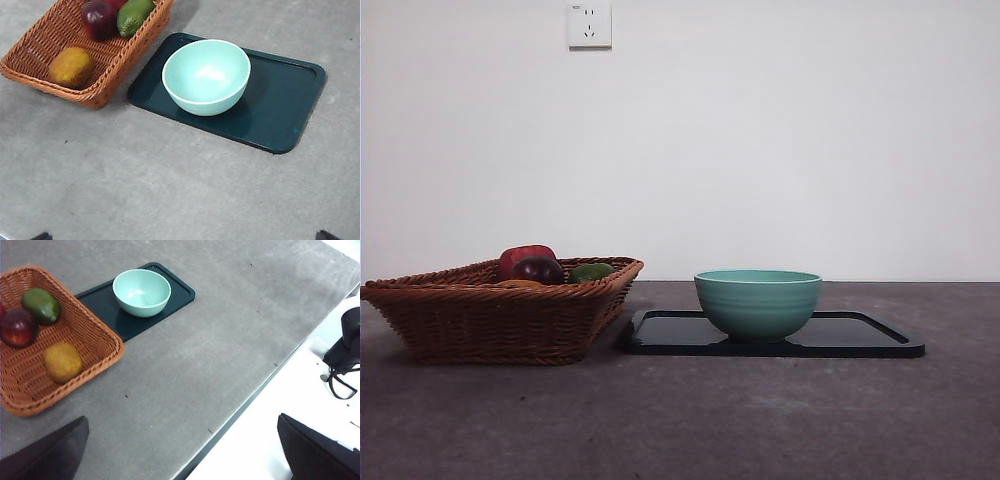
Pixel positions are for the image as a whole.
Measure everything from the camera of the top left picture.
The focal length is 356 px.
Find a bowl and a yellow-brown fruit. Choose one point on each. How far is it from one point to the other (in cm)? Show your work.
Bowl: at (206, 77), depth ≈ 53.2 cm
Yellow-brown fruit: at (71, 67), depth ≈ 54.4 cm
Gap in the image plane ≈ 20.5 cm
Depth gap = 54.4 - 53.2 = 1.2 cm
Total distance = √(gap in the image plane² + depth gap²) = √(20.5² + 1.2²) = 20.5 cm
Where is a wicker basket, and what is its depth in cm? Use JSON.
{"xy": [42, 43], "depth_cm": 59.6}
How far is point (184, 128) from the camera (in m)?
0.51
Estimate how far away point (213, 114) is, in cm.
49.4
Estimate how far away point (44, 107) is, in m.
0.57
